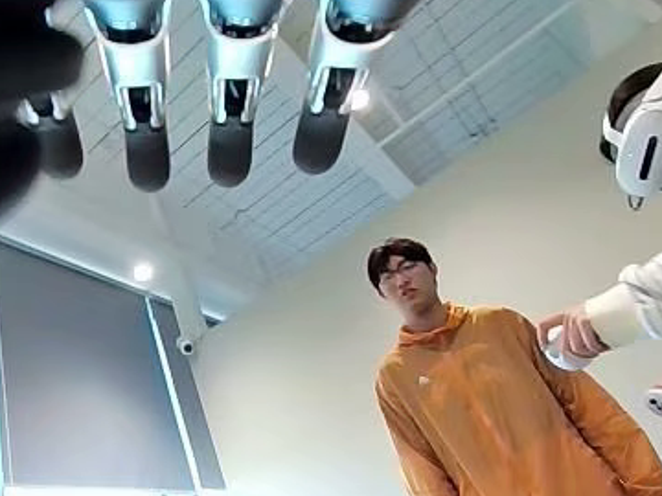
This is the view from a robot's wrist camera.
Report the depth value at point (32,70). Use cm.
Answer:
6.0
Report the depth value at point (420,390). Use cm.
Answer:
147.5
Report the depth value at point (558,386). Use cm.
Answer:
146.1
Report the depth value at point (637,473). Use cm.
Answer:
136.7
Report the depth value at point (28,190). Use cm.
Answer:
7.0
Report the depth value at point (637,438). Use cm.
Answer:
140.7
